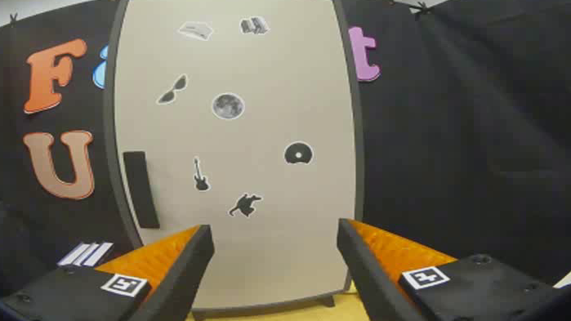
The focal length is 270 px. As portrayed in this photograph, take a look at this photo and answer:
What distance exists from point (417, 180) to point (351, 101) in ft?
2.840

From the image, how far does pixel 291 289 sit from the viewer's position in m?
0.483

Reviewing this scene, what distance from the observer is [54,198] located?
67.9 centimetres

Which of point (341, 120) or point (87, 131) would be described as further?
point (87, 131)

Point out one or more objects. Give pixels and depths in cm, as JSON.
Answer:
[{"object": "dark handle", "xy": [142, 189], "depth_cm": 32.4}, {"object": "cabinet door", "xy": [231, 149], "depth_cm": 38.0}]

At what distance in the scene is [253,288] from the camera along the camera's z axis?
455 millimetres

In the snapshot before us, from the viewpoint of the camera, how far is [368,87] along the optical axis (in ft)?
3.311

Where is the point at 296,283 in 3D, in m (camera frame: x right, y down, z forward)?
(0.025, 0.283, 0.482)

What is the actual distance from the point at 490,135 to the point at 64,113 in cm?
163.8

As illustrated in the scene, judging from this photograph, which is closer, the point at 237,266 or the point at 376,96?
the point at 237,266

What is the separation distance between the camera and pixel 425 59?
1.067m

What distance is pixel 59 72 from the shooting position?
0.638 metres

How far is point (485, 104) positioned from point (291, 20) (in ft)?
3.267

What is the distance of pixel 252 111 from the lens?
37.9 centimetres

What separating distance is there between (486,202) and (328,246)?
3.043ft

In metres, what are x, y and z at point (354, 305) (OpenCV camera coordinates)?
(0.200, 0.481, 0.647)

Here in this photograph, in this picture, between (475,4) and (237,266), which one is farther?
(475,4)

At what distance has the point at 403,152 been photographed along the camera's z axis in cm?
107.9
